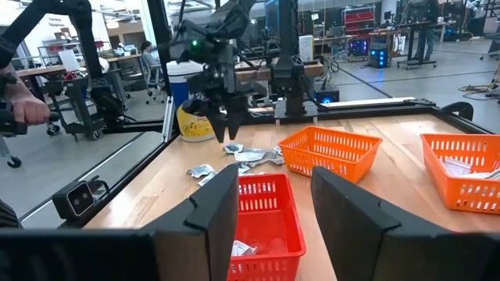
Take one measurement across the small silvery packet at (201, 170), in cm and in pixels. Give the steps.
Actual span ~ 5.1 cm
Opposite edges: (190, 175), (212, 167)
Apparent span = sqrt((212 - 190)**2 + (175 - 167)**2) = 23 px
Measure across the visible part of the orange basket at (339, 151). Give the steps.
Actual span ~ 17.3 cm
Opposite edges: (279, 146), (372, 161)
Apparent span = sqrt((372 - 279)**2 + (161 - 146)**2) = 94 px
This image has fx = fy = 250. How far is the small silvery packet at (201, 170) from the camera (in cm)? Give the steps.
Distance = focal length * actual span / apparent span = 250 * 5.1 / 23 = 55.4 cm
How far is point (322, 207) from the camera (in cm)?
9.1
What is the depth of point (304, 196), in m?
0.447
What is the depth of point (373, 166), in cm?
51.2
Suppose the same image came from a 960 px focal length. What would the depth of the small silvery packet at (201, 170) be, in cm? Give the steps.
Distance = focal length * actual span / apparent span = 960 * 5.1 / 23 = 212.9 cm
